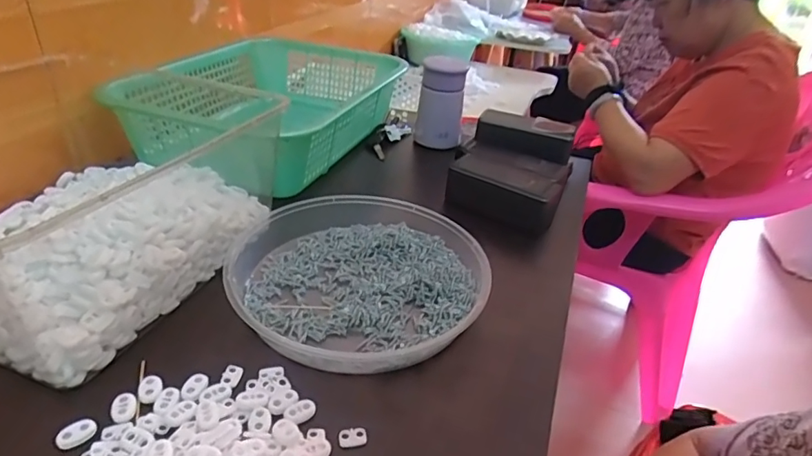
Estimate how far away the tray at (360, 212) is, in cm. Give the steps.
Opposite edges: (223, 284), (492, 284)
Real size ≈ 25.4 cm
Size in pixels = 492 − 223 = 269 px
Focal length ≈ 510 px
Depth = focal length × real size / size in pixels = 510 × 25.4 / 269 = 48.2 cm
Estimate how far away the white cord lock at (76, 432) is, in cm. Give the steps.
Opposite edges: (55, 444), (96, 423)
Real size ≈ 3.0 cm
Size in pixels = √((96 − 55)² + (444 − 423)²) = 46 px
Depth = focal length × real size / size in pixels = 510 × 3.0 / 46 = 33.3 cm
